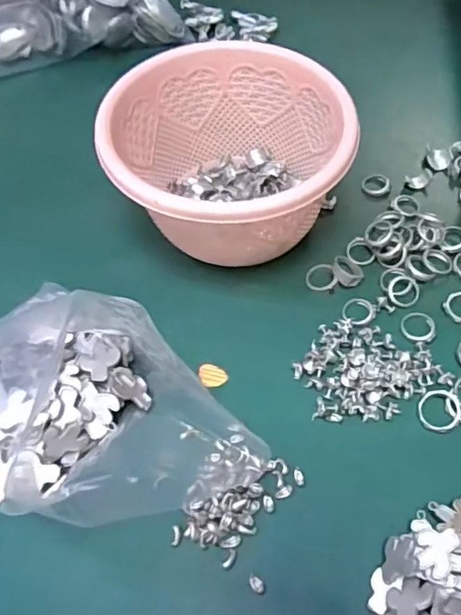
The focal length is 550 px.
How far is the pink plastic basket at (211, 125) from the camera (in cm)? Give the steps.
Edge pixels: (93, 143), (360, 143)
Physical size ≈ 17.3 cm
Size in the image = 360 − 93 = 267 px
Distance = focal length × physical size / size in the image = 550 × 17.3 / 267 = 35.6 cm
